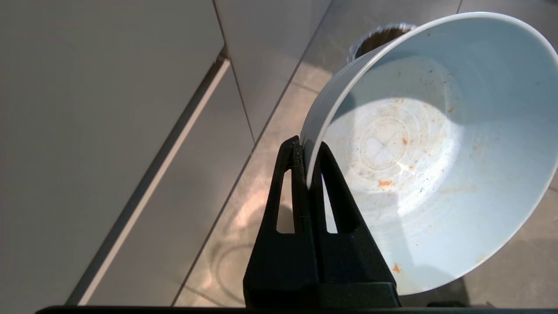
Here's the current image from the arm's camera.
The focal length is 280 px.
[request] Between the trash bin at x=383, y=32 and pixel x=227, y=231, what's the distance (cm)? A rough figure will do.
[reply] Roughly 54 centimeters
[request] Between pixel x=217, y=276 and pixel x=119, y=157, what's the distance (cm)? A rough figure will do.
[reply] Roughly 50 centimeters
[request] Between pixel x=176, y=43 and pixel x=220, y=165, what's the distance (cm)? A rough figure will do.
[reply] Roughly 27 centimeters
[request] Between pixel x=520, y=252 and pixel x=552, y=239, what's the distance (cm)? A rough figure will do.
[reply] Roughly 9 centimeters
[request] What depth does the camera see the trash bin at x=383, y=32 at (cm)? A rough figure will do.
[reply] Roughly 51 centimeters
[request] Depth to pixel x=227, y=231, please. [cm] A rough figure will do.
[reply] Roughly 68 centimeters
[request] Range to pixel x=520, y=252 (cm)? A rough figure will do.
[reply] Roughly 66 centimeters
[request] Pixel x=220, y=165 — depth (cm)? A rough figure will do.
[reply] Roughly 48 centimeters
